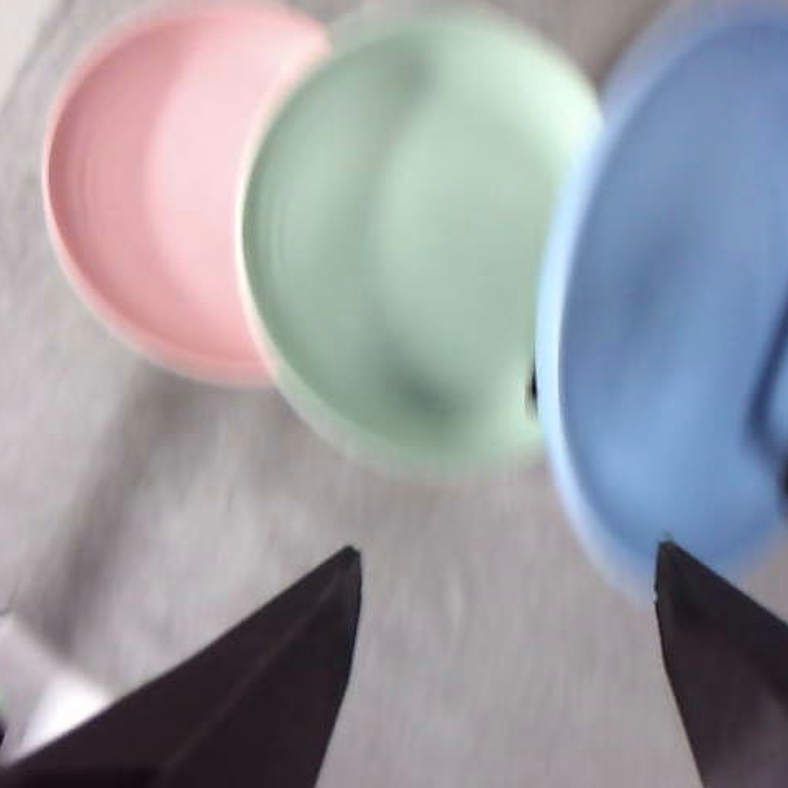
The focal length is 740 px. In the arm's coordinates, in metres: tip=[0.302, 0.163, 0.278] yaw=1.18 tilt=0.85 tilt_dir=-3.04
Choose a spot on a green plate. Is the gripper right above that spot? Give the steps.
Green plate: at (409, 168)
Going straight down, the gripper lands at: (766, 629)
Gap right in the picture: about -0.118 m
Gap up in the picture: about 0.201 m
Picture right, in the arm's axes = (cos(yaw), sin(yaw)) = (cos(1.18), sin(1.18)) = (0.381, 0.925)
Picture up, in the arm's axes = (-sin(yaw), cos(yaw)) = (-0.925, 0.381)
Move = gap right * picture right + gap up * picture up = -0.118 * (0.381, 0.925) + 0.201 * (-0.925, 0.381) = (-0.231, -0.033) m
New position = tip + move = (0.302, 0.163) + (-0.231, -0.033) = (0.071, 0.130) m
Length of the move = sqrt((-0.231)^2 + (-0.033)^2) = 0.233 m
Lined up (within 0.02 m)? 0.233 >= 0.02, so no
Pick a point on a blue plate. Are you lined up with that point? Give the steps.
Blue plate: at (718, 222)
Going straight down, the gripper lands at: (766, 629)
Gap right in the picture: about 0.019 m, after correcting for the viewing angle (in raw pixels, the point is left of the landing spot)
Gap up in the picture: about 0.132 m
Picture right, in the arm's axes = (cos(yaw), sin(yaw)) = (cos(1.18), sin(1.18)) = (0.381, 0.925)
Picture up, in the arm's axes = (-sin(yaw), cos(yaw)) = (-0.925, 0.381)
Move = gap right * picture right + gap up * picture up = 0.019 * (0.381, 0.925) + 0.132 * (-0.925, 0.381) = (-0.115, 0.068) m
New position = tip + move = (0.302, 0.163) + (-0.115, 0.068) = (0.187, 0.231) m
Length of the move = sqrt((-0.115)^2 + 0.068^2) = 0.134 m
Lined up (within 0.02 m)? 0.134 >= 0.02, so no
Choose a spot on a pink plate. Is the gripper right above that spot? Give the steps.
Pink plate: at (156, 115)
Going straight down, the gripper lands at: (766, 629)
Gap right in the picture: about -0.270 m
Gap up in the picture: about 0.269 m
Picture right, in the arm's axes = (cos(yaw), sin(yaw)) = (cos(1.18), sin(1.18)) = (0.381, 0.925)
Picture up, in the arm's axes = (-sin(yaw), cos(yaw)) = (-0.925, 0.381)
Move = gap right * picture right + gap up * picture up = -0.270 * (0.381, 0.925) + 0.269 * (-0.925, 0.381) = (-0.352, -0.147) m
New position = tip + move = (0.302, 0.163) + (-0.352, -0.147) = (-0.050, 0.016) m
Length of the move = sqrt((-0.352)^2 + (-0.147)^2) = 0.381 m
Lined up (within 0.02 m)? 0.381 >= 0.02, so no
